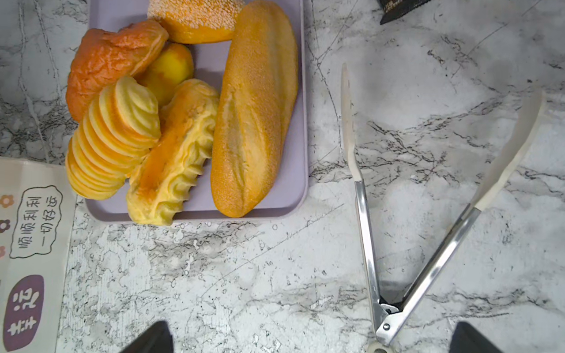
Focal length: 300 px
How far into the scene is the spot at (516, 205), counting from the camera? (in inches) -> Looks like 9.6 inches.
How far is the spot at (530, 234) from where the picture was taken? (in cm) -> Around 23.8 centimeters.
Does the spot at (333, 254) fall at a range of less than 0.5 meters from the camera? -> yes
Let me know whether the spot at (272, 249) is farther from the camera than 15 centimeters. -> yes
